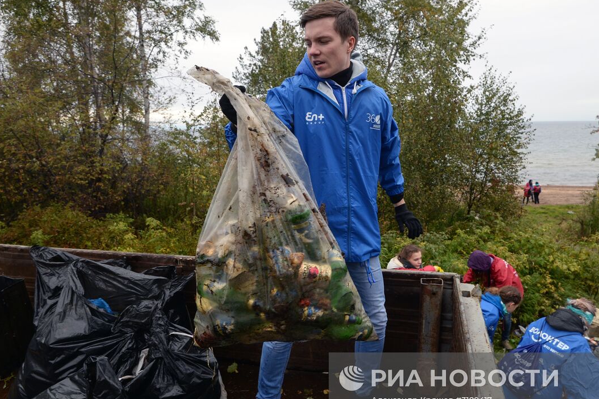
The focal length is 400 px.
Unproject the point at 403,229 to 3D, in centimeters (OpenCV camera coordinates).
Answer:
(66, 19, 244)

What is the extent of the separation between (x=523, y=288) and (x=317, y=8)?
4.41 metres

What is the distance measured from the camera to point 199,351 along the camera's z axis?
2118 millimetres

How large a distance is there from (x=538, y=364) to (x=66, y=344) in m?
2.77

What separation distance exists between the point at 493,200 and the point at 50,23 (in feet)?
32.3

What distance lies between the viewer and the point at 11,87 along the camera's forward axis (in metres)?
6.78

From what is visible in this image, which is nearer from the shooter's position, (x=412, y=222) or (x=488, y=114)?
(x=412, y=222)

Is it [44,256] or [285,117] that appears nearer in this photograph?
[285,117]

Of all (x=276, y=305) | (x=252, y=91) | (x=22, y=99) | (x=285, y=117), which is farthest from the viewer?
(x=252, y=91)

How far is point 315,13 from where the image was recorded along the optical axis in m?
1.79

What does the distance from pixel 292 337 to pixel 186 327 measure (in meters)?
1.14

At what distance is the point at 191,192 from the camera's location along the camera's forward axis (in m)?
7.52

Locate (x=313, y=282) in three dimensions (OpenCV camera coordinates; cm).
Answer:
(6, 32, 151)

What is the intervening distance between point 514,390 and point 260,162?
7.47ft

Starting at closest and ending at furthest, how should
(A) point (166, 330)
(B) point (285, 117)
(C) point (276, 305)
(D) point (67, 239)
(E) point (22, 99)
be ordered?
(C) point (276, 305) < (B) point (285, 117) < (A) point (166, 330) < (D) point (67, 239) < (E) point (22, 99)

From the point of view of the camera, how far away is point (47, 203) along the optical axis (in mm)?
6667

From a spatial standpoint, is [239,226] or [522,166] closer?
[239,226]

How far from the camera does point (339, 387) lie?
7.74 feet

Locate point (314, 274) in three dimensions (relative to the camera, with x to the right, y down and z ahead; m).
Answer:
(0.06, 0.29, 1.51)

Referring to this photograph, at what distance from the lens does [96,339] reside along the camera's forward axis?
222cm

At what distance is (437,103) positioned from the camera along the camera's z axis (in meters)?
8.13

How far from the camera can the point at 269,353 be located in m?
1.98

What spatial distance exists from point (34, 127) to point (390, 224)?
603 centimetres
